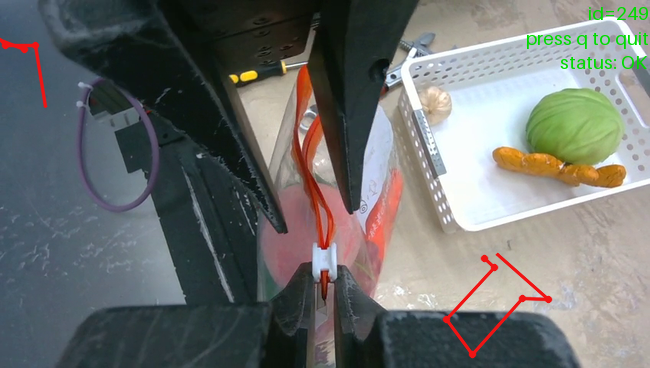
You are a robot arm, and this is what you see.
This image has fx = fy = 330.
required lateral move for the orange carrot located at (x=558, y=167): Right
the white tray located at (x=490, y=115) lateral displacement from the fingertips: Right: 23 cm
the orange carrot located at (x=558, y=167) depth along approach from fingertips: 21 cm
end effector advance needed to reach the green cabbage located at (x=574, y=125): 23 cm
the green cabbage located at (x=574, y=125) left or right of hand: Right
